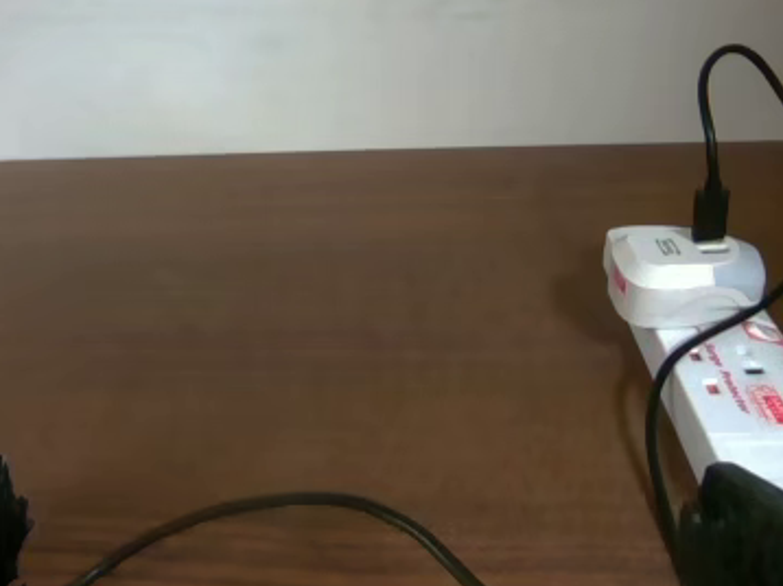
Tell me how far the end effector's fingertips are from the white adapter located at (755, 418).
0.264 meters
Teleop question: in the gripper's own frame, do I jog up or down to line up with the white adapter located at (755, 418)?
down
